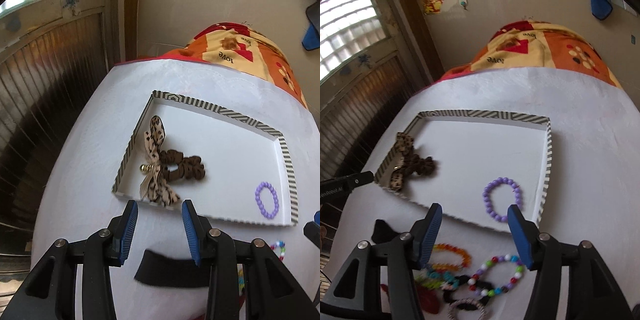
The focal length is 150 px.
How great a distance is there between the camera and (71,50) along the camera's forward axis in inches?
10.93

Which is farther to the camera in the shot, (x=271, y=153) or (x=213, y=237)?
(x=271, y=153)

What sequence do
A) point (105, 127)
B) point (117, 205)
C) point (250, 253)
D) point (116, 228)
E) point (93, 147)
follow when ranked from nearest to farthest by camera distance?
point (250, 253), point (116, 228), point (117, 205), point (93, 147), point (105, 127)

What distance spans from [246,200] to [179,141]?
0.162m

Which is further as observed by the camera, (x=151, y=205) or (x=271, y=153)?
(x=271, y=153)

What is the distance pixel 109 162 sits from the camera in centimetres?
24.0

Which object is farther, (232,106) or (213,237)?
(232,106)

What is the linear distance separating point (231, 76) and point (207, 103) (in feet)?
0.543

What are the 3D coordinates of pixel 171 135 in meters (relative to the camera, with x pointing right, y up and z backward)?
(0.022, 0.045, -0.279)

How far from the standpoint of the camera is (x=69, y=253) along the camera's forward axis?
0.059m

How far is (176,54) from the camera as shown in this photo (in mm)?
347

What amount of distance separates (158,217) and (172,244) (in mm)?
45

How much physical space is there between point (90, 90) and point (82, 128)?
276 mm

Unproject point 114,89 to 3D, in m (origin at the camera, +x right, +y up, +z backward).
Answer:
(-0.111, 0.174, -0.330)

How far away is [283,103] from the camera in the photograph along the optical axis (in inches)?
13.26

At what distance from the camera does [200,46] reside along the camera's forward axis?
1.325 ft

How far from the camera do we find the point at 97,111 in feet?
0.959

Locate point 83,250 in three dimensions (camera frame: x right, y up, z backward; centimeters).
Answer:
(-4.2, -4.9, -6.4)

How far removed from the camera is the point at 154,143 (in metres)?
0.222

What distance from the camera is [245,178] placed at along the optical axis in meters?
0.248

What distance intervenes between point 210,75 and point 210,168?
0.263m

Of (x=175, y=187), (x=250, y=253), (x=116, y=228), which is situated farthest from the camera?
(x=175, y=187)

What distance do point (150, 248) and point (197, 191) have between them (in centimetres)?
11.1
